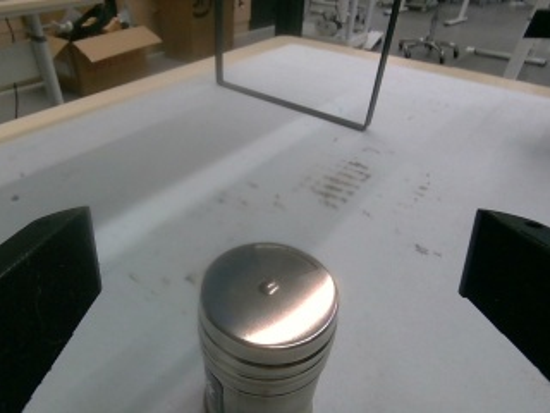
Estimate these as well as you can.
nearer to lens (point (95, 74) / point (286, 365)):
point (286, 365)
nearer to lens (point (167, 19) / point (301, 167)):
point (301, 167)
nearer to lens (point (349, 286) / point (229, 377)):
point (229, 377)
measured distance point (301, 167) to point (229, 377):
22.8 centimetres
